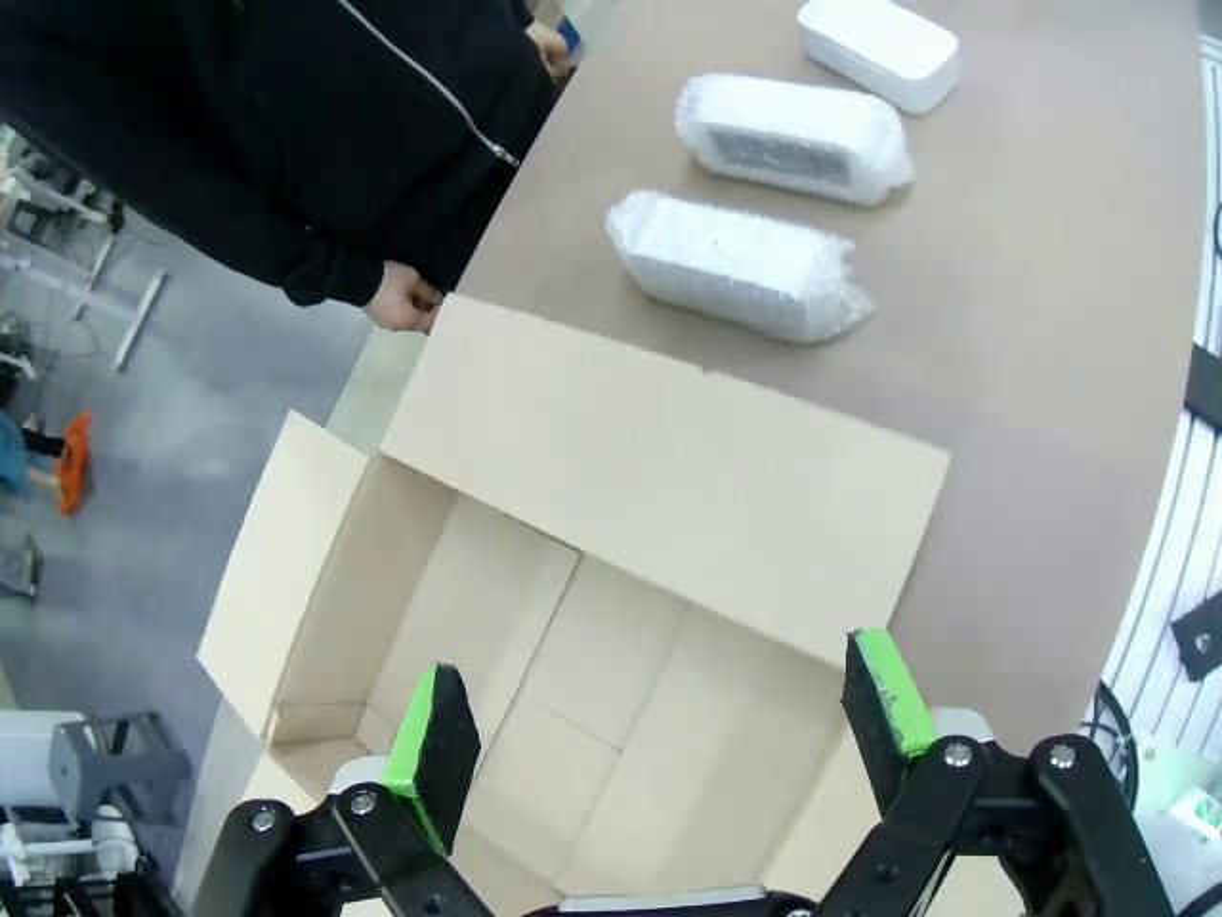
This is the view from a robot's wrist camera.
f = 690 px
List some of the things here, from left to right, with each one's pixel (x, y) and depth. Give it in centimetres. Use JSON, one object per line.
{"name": "open cardboard box", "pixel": [646, 575], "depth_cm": 36.9}
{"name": "bubble-wrapped package", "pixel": [779, 279], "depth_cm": 40.9}
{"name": "bubble-wrapped package", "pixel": [844, 146], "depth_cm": 41.4}
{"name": "white plastic box", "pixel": [900, 56], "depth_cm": 43.9}

